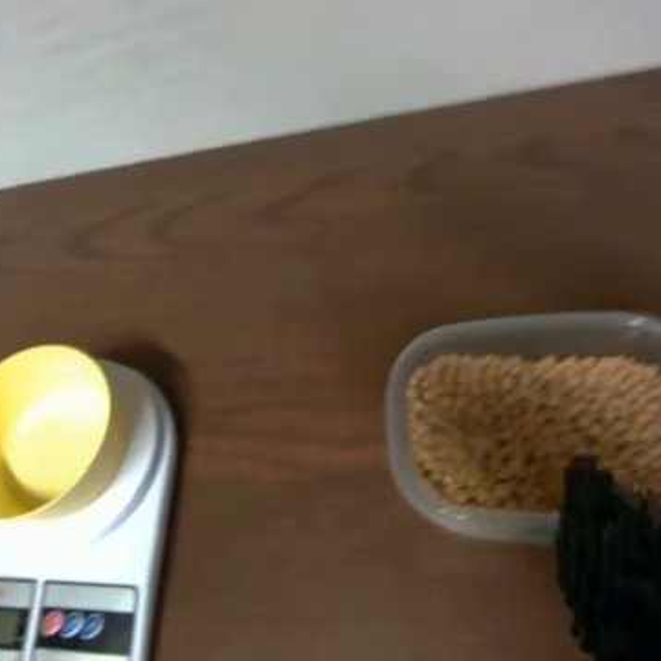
Which way is the pale-yellow bowl at (24,432) from the fingertips, left or right, and how far? In centimetres, please. Answer in JSON. Use signs: + is right.
Answer:
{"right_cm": -16.0}
The white scale at (138,500), relative to the gripper: left side or right side? Answer in JSON.
Answer:
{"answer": "left"}
40 cm forward along the gripper axis — would that still leave it short of the pale-yellow bowl at (24,432)? Answer in JSON.
Answer:
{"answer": false}
After a 60 cm push forward along its pointing axis, is the end effector still shy of the white scale at (138,500)? Answer in JSON.
Answer:
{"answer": false}
